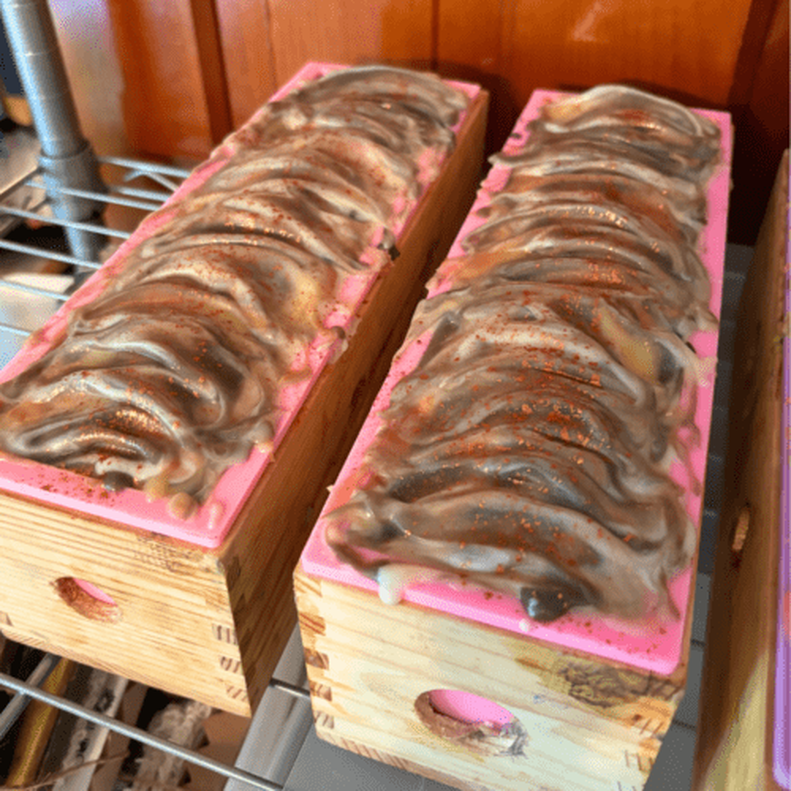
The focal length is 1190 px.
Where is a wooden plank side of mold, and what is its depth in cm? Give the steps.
Pixel: (337, 416)
Edge pixels: (252, 696), (484, 94)
Span in the image = sqrt((484 - 252)**2 + (696 - 94)**2) = 645 px
True span ~ 23.7 cm
Distance from the camera = focal length * true span / span in the image = 1190 * 23.7 / 645 = 43.7 cm
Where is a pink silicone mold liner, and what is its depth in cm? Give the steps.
Pixel: (507, 608)
Edge pixels: (507, 627), (701, 114)
Span in the image = sqrt((701 - 507)**2 + (627 - 114)**2) = 548 px
True span ~ 15.9 cm
Distance from the camera = focal length * true span / span in the image = 1190 * 15.9 / 548 = 34.5 cm
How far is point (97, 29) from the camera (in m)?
0.65
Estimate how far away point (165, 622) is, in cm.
39.9
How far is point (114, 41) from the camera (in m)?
0.66
